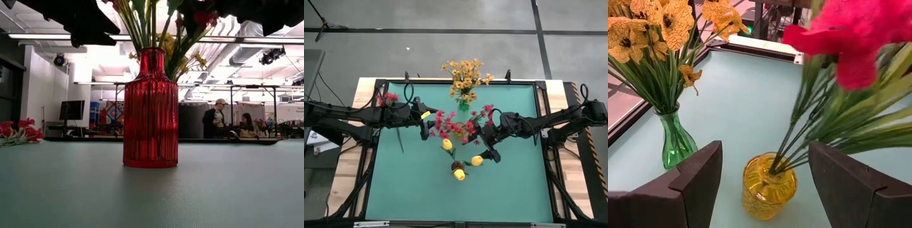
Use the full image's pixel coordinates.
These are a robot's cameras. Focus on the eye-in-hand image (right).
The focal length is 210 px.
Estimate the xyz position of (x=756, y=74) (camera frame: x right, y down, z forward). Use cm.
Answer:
(-1.1, -11.5, 59.8)

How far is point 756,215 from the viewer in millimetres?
280

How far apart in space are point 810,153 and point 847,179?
32 mm

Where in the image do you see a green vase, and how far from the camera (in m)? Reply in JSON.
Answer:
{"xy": [675, 138], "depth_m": 0.317}

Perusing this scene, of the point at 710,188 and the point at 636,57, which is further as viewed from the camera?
the point at 636,57

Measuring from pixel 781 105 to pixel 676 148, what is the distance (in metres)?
0.27

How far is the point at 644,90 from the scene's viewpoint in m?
0.24

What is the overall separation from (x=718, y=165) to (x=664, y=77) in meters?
0.17

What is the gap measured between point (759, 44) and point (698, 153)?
70.4 centimetres

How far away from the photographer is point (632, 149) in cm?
37.3

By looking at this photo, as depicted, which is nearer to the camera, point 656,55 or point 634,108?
point 656,55

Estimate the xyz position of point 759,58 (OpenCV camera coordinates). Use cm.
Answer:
(-0.4, -17.9, 66.7)

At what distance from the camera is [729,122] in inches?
17.58

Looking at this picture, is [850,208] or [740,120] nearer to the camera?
[850,208]

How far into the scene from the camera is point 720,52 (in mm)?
684

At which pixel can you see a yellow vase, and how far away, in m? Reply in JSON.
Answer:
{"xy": [768, 185], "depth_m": 0.243}

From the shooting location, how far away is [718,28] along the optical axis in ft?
0.64

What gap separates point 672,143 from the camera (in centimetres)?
32.2

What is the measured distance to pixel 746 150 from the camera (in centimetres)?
39.4
